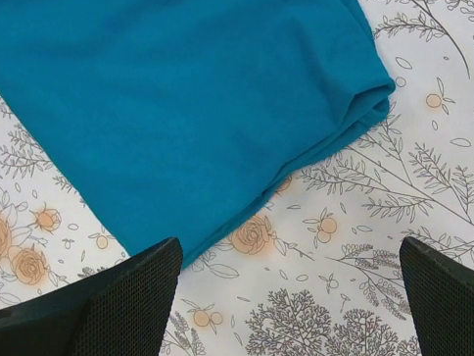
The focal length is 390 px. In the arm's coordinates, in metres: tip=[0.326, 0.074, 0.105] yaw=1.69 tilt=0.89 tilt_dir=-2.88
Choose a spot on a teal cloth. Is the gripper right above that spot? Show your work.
Teal cloth: at (176, 81)
Going straight down, the gripper lands at: (318, 228)
Gap right in the image ≈ -0.086 m
Gap up in the image ≈ 0.091 m
Image right, in the arm's axes = (cos(yaw), sin(yaw)) = (cos(1.69), sin(1.69)) = (-0.119, 0.993)
Image up, in the arm's axes = (-sin(yaw), cos(yaw)) = (-0.993, -0.119)
Move = gap right × image right + gap up × image up = -0.086 × (-0.119, 0.993) + 0.091 × (-0.993, -0.119) = (-0.080, -0.096) m
New position = tip + move = (0.326, 0.074) + (-0.080, -0.096) = (0.246, -0.022) m
Length of the move = √((-0.080)² + (-0.096)²) = 0.125 m
Lined up (within 0.02 m)? 0.125 ≥ 0.02, so no
